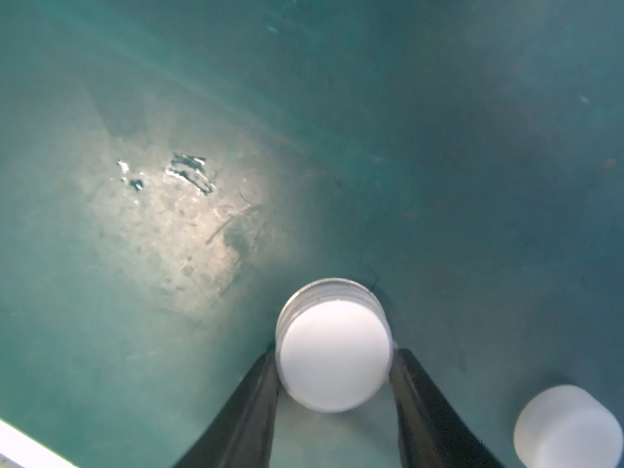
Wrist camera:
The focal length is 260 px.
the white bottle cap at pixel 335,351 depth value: 3 inches.
